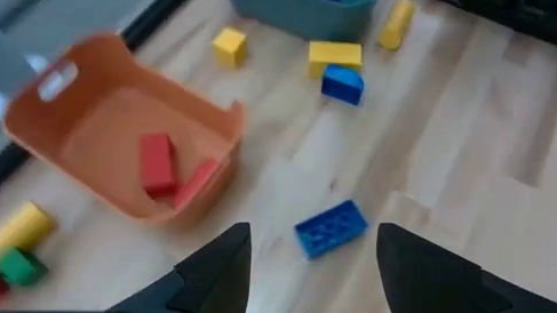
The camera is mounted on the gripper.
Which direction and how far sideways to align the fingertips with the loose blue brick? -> 4.0 cm right
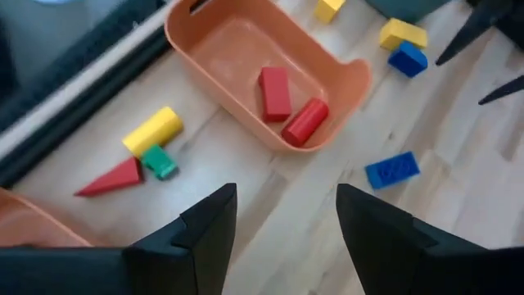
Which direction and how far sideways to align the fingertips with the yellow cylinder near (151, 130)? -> 13.0 cm left
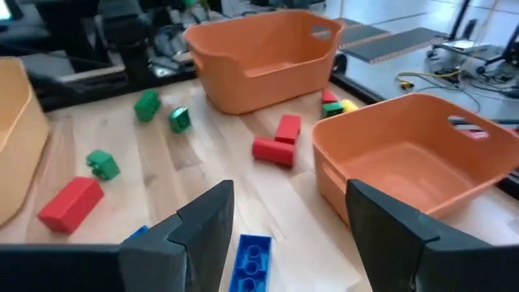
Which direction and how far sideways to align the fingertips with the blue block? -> 2.3 cm left
